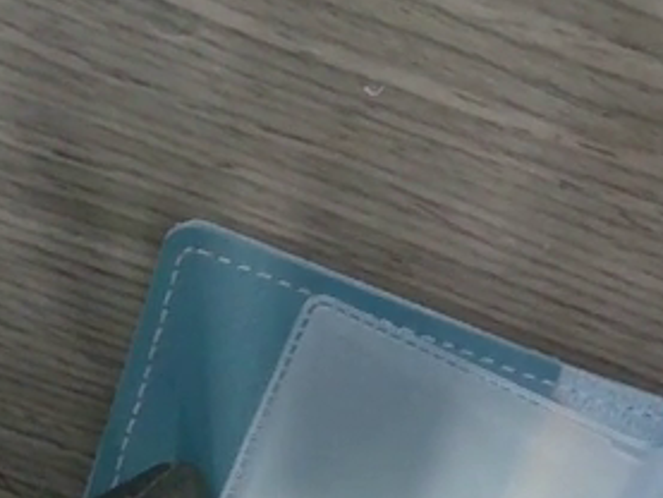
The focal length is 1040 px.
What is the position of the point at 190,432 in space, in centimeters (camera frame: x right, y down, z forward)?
(-2.0, 2.8, 15.8)

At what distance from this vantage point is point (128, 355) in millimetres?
157

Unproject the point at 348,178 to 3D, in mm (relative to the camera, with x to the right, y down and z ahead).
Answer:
(3, -9, 146)

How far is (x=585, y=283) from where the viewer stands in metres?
0.145

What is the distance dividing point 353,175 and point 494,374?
0.115ft

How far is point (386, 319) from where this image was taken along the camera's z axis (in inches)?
5.90

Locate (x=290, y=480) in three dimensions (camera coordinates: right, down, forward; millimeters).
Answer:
(-6, 35, 157)

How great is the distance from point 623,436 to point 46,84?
0.094 m

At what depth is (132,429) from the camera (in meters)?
0.159

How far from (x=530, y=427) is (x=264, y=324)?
42mm

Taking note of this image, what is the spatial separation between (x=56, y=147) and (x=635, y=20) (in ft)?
0.263

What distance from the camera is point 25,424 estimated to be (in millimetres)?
162

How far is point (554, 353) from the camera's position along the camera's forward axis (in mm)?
148

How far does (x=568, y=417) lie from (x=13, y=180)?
0.085 meters

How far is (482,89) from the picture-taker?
5.56 inches

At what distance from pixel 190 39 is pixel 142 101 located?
11 mm

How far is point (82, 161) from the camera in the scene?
151 millimetres

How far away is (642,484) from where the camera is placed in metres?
0.150
